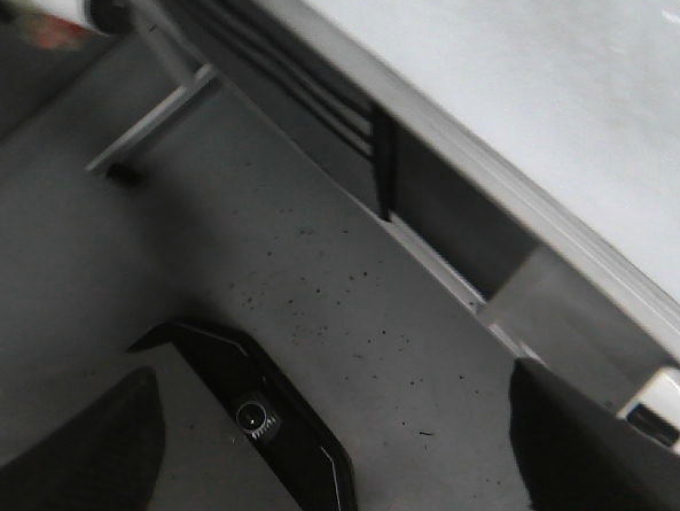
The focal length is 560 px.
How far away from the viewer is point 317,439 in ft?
3.065

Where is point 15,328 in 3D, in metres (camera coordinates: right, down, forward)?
(-0.653, 0.148, 1.136)

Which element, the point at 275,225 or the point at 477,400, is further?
the point at 275,225

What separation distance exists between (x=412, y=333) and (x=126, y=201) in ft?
2.151

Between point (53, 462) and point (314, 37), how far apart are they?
0.284 metres

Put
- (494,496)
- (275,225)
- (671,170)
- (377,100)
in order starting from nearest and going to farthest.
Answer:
1. (671,170)
2. (377,100)
3. (494,496)
4. (275,225)

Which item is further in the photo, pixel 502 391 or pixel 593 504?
pixel 502 391

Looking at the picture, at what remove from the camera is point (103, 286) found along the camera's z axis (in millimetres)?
1141

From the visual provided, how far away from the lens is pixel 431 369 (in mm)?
1031

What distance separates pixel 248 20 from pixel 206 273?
0.699 m

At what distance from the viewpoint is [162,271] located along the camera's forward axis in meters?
1.136

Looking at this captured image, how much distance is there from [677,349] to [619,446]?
207mm

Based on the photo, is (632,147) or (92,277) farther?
(92,277)

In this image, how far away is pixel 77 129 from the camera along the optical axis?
124.6cm

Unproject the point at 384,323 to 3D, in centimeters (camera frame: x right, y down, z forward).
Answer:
(8.4, 12.8, 106.0)

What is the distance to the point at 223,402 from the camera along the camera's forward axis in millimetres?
893

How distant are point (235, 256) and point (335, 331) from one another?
0.254 metres

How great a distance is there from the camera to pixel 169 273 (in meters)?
1.133

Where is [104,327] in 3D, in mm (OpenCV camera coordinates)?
(-466, 143, 1115)

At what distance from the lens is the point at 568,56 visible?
24.2 centimetres

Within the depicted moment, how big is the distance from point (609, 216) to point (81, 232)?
113.7 centimetres

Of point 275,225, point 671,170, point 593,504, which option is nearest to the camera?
point 593,504

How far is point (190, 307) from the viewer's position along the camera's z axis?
43.64 inches
